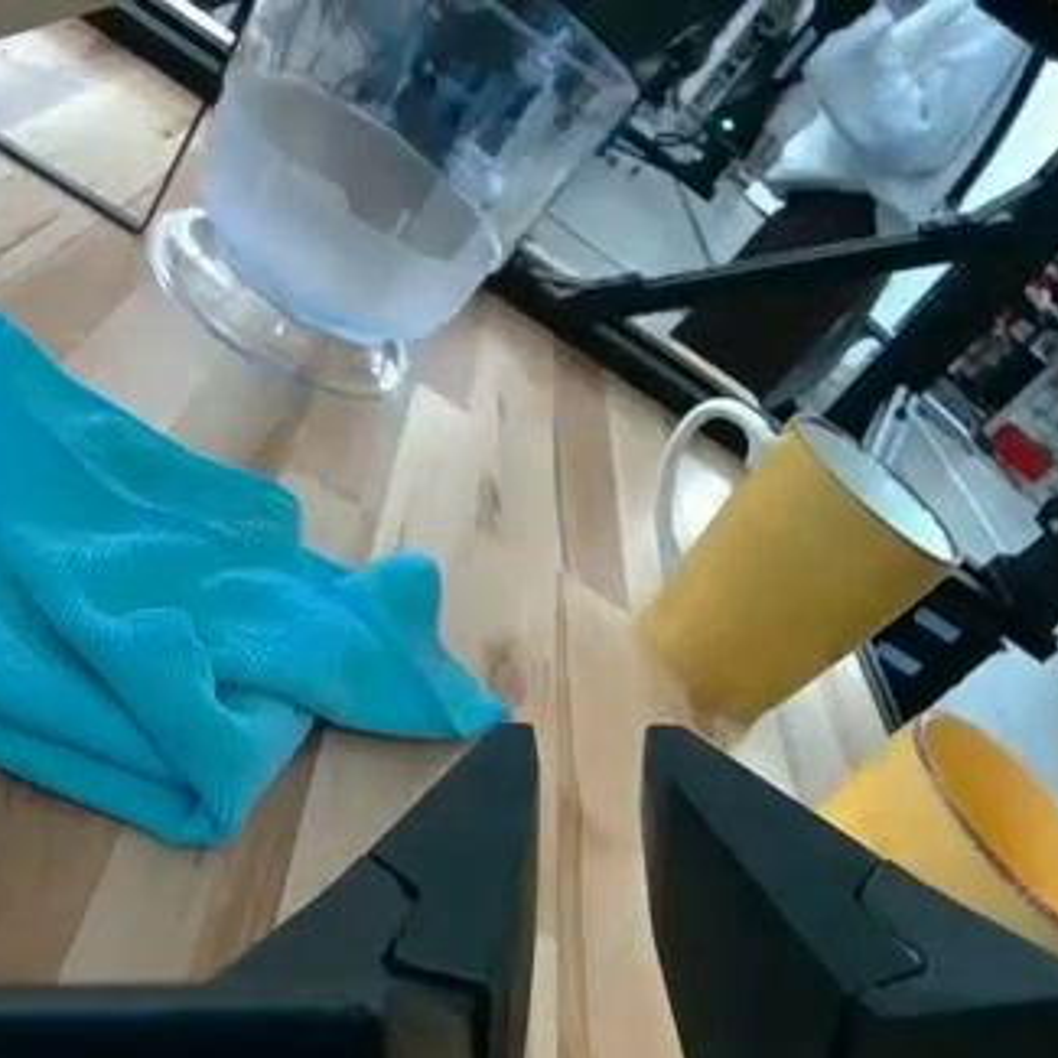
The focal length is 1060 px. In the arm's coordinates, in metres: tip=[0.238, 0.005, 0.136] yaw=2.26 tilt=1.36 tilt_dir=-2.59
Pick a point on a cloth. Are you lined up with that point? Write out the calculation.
Cloth: at (83, 620)
Spot straight below the gripper: below the image
Offset right in the image ≈ -0.055 m
Offset up in the image ≈ 0.137 m
Image right, in the arm's axes = (cos(yaw), sin(yaw)) = (cos(2.26), sin(2.26)) = (-0.636, 0.772)
Image up, in the arm's axes = (-sin(yaw), cos(yaw)) = (-0.772, -0.636)
Move = offset right * image right + offset up * image up = -0.055 * (-0.636, 0.772) + 0.137 * (-0.772, -0.636) = (-0.071, -0.130) m
Goal = tip + move = (0.238, 0.005) + (-0.071, -0.130) = (0.167, -0.125) m
Length of the move = sqrt((-0.071)^2 + (-0.130)^2) = 0.148 m
Lined up (within 0.02 m)? 0.148 >= 0.02, so no
